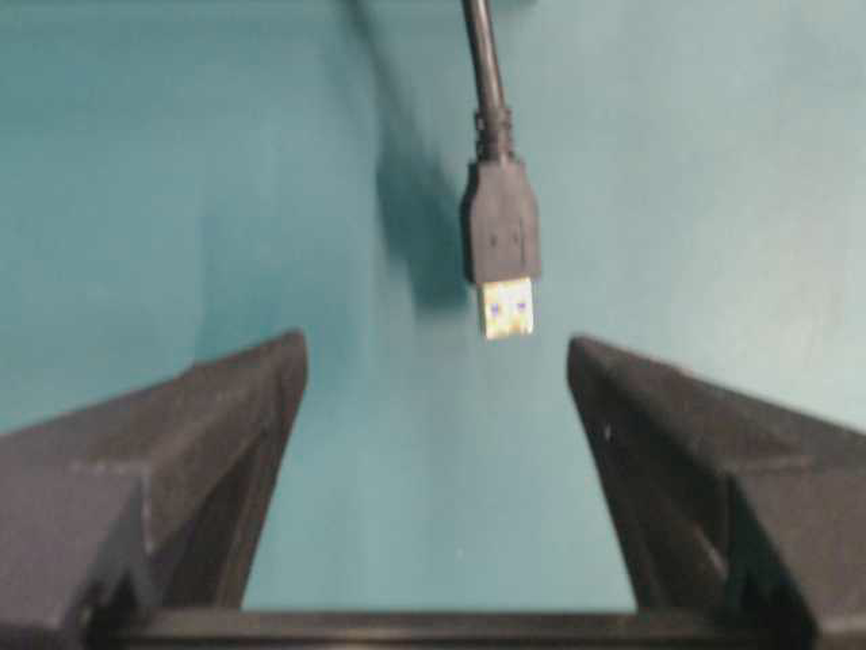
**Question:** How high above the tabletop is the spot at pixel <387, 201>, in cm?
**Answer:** It's 0.0 centimeters up.

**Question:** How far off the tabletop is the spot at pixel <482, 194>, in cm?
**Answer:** Its height is 3.3 centimeters.

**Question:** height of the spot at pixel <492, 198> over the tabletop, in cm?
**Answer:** Its height is 3.4 centimeters.

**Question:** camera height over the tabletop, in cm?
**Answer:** It's 20.7 centimeters up.

